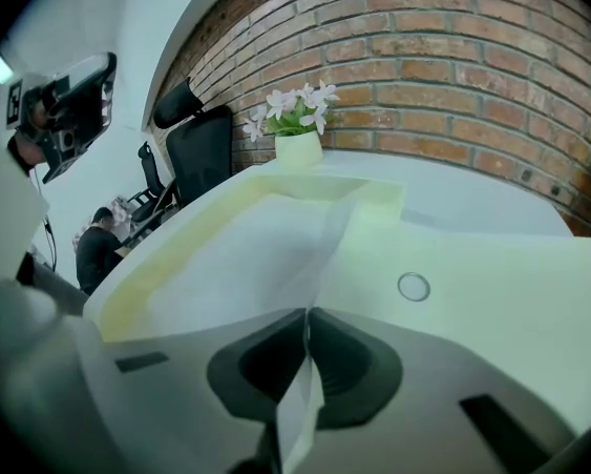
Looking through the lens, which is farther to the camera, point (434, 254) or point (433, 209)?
point (433, 209)

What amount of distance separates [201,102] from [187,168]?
377 mm

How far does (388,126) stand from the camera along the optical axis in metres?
0.300

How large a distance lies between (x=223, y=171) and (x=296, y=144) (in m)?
0.500

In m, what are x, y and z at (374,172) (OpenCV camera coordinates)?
(0.159, -0.131, 0.285)

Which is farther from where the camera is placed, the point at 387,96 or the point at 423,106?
the point at 387,96

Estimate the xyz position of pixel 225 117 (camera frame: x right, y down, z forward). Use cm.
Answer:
(-32.4, -52.8, 57.6)

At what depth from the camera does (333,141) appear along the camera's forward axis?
418 mm

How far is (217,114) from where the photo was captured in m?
0.585

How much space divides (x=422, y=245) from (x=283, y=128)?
14.26 inches

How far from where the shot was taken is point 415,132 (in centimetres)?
27.0

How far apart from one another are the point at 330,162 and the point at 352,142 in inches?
4.39

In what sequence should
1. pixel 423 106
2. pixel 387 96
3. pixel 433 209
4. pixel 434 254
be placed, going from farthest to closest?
pixel 387 96 → pixel 423 106 → pixel 433 209 → pixel 434 254

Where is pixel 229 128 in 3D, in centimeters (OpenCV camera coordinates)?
(-29.9, -47.1, 59.1)

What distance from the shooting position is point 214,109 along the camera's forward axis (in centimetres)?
58.5

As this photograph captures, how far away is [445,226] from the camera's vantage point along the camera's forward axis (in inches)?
6.01

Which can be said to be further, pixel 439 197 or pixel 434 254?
pixel 439 197

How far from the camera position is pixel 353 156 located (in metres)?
0.374

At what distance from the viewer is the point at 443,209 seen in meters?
0.174

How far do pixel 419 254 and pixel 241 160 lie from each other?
33.51 inches

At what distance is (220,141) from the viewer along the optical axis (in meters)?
0.626

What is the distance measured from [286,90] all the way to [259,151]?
0.960ft

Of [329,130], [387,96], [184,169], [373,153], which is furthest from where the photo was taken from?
[184,169]
